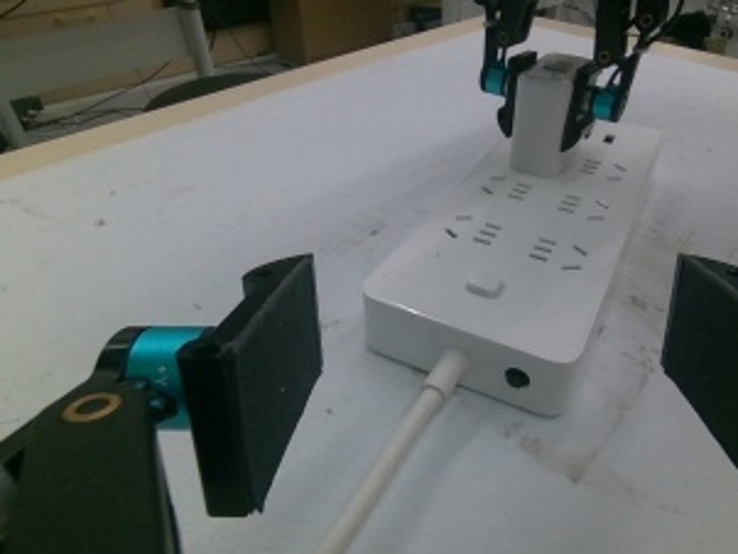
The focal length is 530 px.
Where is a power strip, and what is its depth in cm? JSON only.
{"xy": [491, 288], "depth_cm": 20.2}
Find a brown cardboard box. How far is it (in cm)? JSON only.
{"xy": [329, 25], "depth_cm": 254.5}
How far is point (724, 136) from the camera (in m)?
0.394
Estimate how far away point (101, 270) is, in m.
0.258
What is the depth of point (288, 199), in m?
0.312
